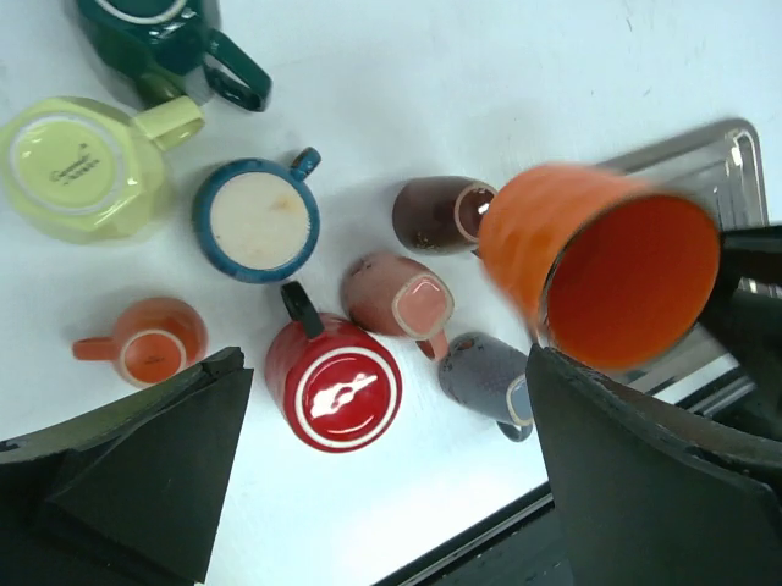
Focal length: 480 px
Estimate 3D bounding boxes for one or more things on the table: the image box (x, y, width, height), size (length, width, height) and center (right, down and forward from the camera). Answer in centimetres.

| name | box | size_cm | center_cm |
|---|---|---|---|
| red mug | [264, 282, 138, 171] | [10.3, 7.8, 8.6] | [-5.5, 5.4, 35.0] |
| brown mug | [341, 251, 112, 109] | [8.5, 5.7, 8.8] | [0.9, 0.8, 36.9] |

